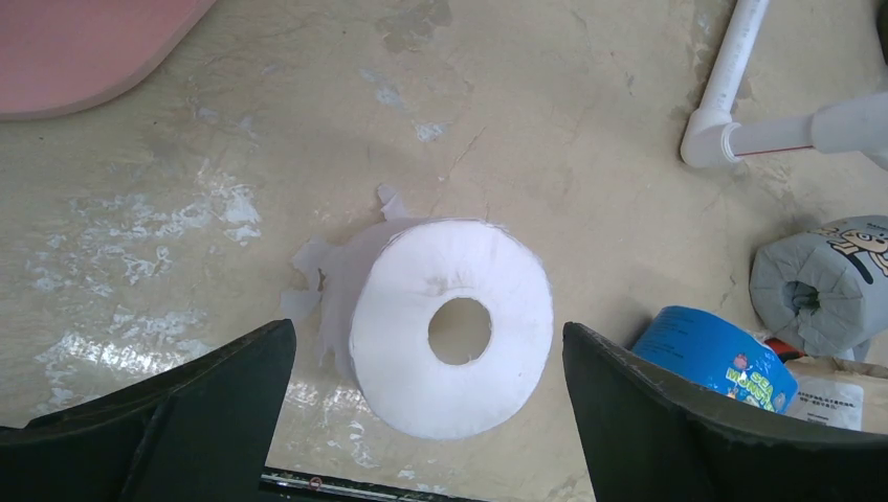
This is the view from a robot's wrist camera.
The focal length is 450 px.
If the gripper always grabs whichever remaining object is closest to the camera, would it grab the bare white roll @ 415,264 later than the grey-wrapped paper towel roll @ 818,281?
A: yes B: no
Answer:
B
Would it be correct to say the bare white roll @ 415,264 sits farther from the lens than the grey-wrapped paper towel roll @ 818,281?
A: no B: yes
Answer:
A
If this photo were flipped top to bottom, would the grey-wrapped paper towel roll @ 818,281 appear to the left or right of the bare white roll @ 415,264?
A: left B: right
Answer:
B
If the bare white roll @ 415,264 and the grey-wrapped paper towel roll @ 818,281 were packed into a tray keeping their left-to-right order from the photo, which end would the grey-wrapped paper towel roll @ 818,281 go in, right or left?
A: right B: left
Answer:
A
